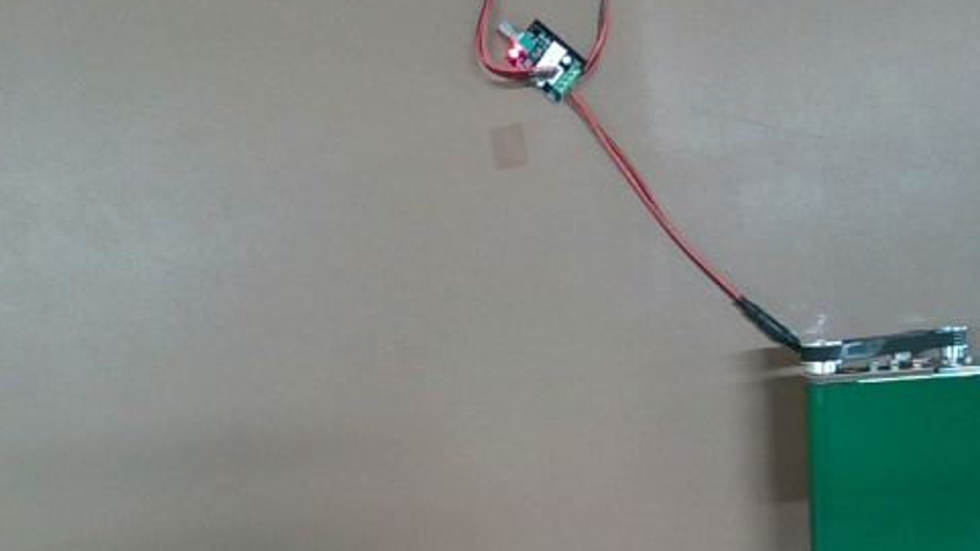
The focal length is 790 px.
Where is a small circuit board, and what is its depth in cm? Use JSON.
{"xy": [537, 49], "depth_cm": 54.7}
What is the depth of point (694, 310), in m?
0.574
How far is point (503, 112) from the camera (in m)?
0.558
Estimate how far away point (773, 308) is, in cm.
57.2
